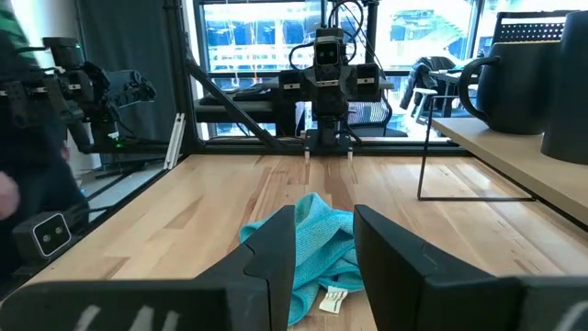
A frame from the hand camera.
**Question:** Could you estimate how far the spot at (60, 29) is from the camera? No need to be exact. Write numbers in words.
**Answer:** two hundred fifty-one centimetres

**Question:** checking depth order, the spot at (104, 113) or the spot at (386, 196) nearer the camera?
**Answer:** the spot at (386, 196)

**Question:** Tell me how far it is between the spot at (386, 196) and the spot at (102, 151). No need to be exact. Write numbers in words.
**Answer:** seventy-six centimetres

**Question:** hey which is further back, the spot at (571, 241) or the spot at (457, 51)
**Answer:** the spot at (457, 51)

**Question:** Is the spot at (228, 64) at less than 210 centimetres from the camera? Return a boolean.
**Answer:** false

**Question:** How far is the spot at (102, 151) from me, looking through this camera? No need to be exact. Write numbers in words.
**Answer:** eighty-two centimetres

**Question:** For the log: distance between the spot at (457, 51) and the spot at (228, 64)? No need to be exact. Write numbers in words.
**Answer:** two hundred sixty centimetres

